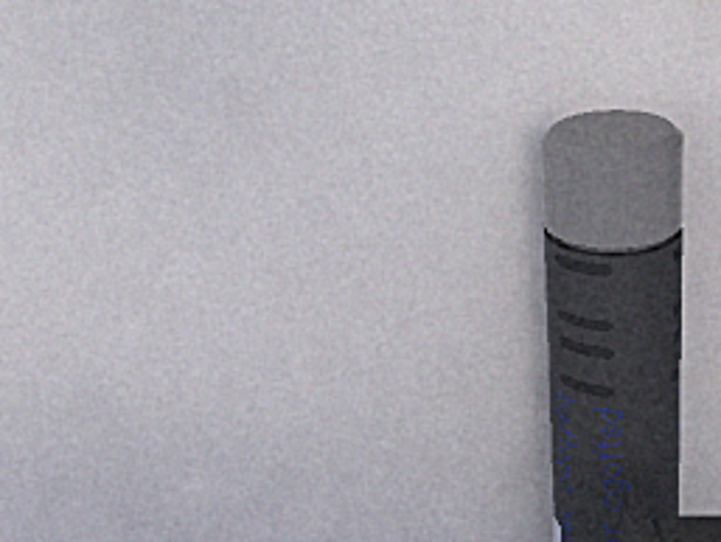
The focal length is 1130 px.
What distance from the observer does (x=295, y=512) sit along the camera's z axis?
0.15 metres

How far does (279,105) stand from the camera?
0.13 metres

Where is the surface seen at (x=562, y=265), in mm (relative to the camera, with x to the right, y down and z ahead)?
(22, -1, 131)

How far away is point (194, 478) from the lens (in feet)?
0.49

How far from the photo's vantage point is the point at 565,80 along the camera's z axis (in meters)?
0.13

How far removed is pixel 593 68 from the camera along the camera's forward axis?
0.437ft

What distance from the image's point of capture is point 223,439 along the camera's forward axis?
0.15 meters

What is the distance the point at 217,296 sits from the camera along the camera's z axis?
139 millimetres

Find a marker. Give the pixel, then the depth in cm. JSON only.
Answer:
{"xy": [610, 363], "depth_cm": 13.3}

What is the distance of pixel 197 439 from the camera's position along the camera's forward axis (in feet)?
0.48
